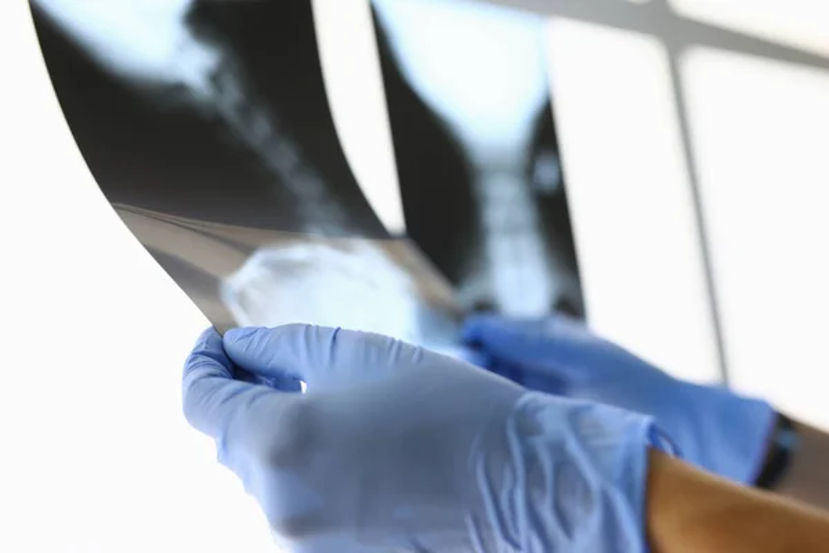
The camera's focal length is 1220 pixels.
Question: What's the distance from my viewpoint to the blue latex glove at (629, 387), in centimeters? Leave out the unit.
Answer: 68.2

